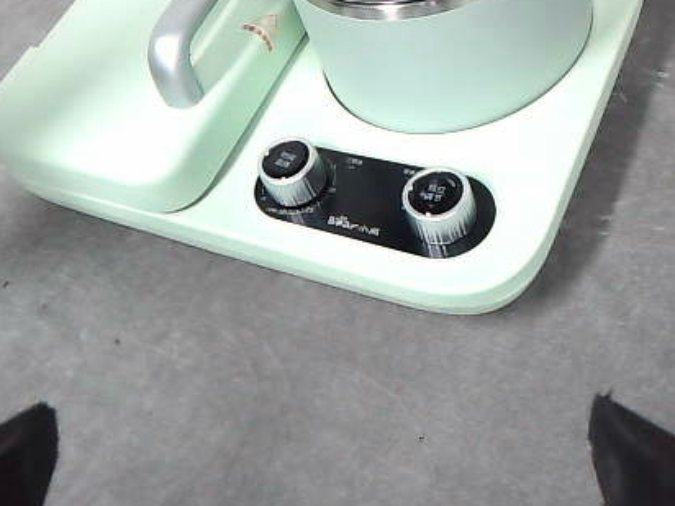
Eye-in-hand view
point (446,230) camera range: 35.0 centimeters.
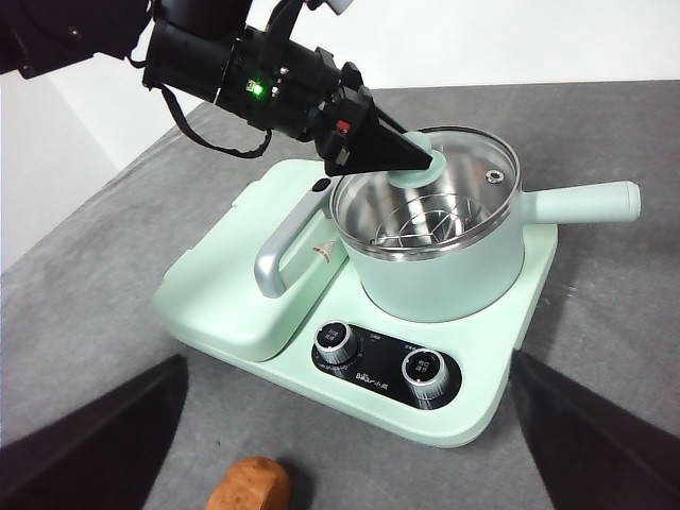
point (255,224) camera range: 53.6 centimeters.
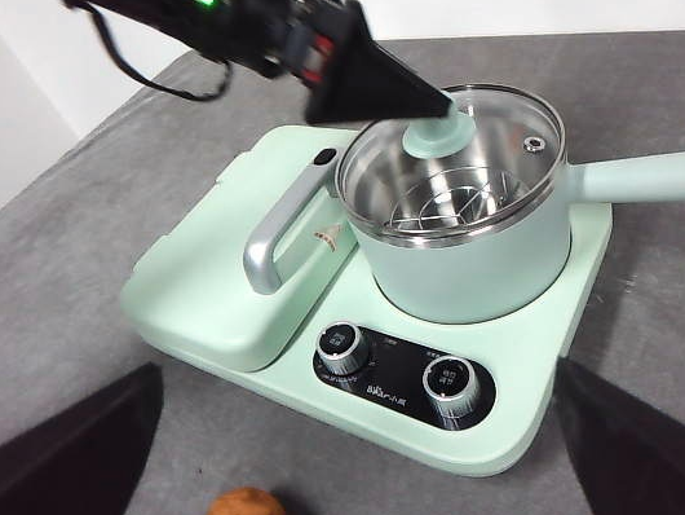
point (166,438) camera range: 49.4 centimeters.
